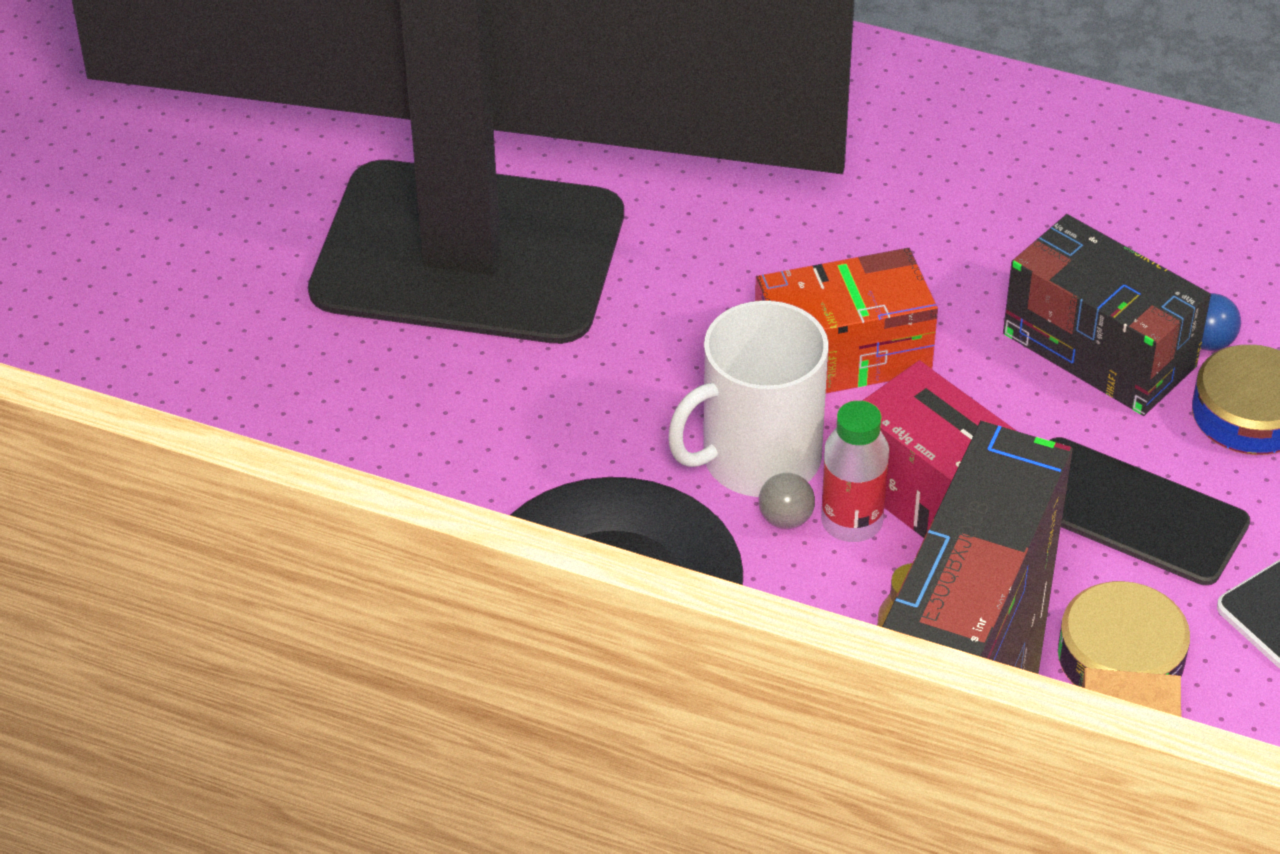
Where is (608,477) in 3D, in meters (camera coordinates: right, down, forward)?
(-0.022, 0.036, 2.015)

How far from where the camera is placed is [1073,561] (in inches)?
77.99

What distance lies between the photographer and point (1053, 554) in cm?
171.0

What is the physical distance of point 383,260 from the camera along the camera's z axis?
217.9 cm

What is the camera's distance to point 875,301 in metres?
2.060

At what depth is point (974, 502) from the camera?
1.624 meters

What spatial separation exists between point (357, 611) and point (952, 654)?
0.290m

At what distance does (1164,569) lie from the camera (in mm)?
1972

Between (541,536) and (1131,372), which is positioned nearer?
(541,536)

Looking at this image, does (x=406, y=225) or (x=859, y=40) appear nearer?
(x=406, y=225)

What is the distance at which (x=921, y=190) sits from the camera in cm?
224.2

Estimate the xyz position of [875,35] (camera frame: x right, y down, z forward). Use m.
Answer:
(0.196, -0.325, 2.373)

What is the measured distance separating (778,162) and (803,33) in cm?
12.2

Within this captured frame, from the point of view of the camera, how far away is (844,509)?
1971 mm

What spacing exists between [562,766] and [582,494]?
661 mm

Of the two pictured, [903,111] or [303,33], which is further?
[903,111]

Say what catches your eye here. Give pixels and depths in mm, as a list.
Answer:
- phone (1150, 516): 1998 mm
- ball (786, 500): 1975 mm

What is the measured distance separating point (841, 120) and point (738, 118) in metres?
0.075
